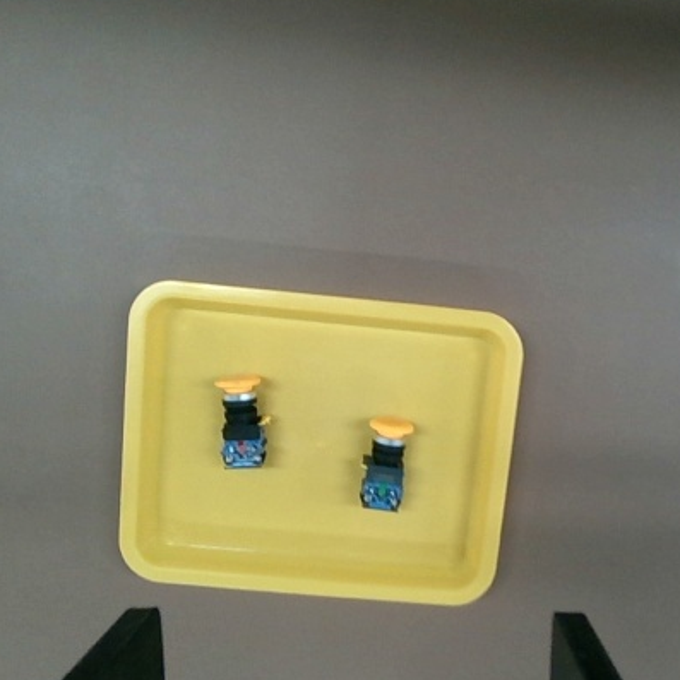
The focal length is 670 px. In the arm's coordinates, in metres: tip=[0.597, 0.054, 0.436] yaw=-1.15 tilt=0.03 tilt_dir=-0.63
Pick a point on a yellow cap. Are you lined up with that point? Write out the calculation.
Yellow cap: at (387, 427)
Where the gripper would land: (378, 406)
Error right in the image ≈ 0.008 m
Error up in the image ≈ -0.016 m
Image right, in the arm's axes = (cos(yaw), sin(yaw)) = (cos(-1.15), sin(-1.15)) = (0.408, -0.913)
Image up, in the arm's axes = (-sin(yaw), cos(yaw)) = (0.913, 0.408)
Move = error right × image right + error up × image up = 0.008 × (0.408, -0.913) + (-0.016) × (0.913, 0.408) = (-0.011, -0.014) m
New position = tip + move = (0.597, 0.054) + (-0.011, -0.014) = (0.586, 0.040) m
Length of the move = √((-0.011)² + (-0.014)²) = 0.018 m
Lined up (within 0.02 m)? 0.018 < 0.02, so yes
